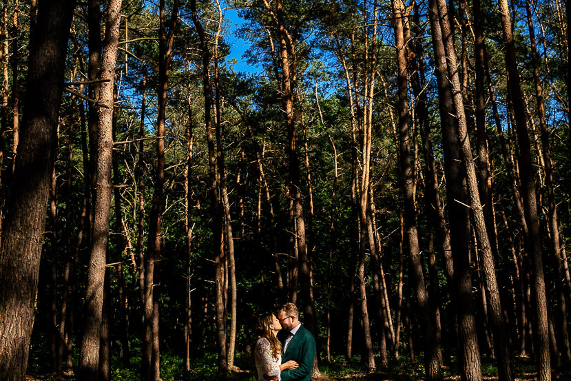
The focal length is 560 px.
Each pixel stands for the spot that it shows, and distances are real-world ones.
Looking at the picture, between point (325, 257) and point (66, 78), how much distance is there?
57.8 feet

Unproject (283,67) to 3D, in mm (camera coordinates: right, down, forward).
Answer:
(-68, -3820, 17178)

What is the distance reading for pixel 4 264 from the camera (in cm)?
484

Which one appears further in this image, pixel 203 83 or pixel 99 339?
pixel 203 83

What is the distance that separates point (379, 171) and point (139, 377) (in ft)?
40.6

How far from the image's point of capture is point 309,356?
5.83 metres

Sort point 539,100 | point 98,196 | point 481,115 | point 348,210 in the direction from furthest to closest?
point 348,210 → point 539,100 → point 481,115 → point 98,196

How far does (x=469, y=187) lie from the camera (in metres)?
9.54

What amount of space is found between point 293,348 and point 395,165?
20667 millimetres

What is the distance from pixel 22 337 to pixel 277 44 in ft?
48.8

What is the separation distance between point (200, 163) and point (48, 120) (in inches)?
919

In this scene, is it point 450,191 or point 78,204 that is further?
point 78,204

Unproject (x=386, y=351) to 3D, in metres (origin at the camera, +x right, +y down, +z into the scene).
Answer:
(3.54, 5.65, 21.00)

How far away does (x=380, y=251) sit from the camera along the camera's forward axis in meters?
23.4

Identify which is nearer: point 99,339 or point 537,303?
point 99,339

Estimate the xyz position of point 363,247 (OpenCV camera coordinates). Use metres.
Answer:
(2.49, 1.79, 18.65)

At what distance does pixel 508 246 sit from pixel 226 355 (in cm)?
1667

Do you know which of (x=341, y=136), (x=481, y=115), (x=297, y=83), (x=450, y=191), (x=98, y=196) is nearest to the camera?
(x=98, y=196)

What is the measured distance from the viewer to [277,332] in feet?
18.9

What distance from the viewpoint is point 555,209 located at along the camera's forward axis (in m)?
18.2

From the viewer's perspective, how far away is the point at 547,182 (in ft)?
59.2

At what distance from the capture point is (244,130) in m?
24.3

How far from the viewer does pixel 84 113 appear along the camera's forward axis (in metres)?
14.1
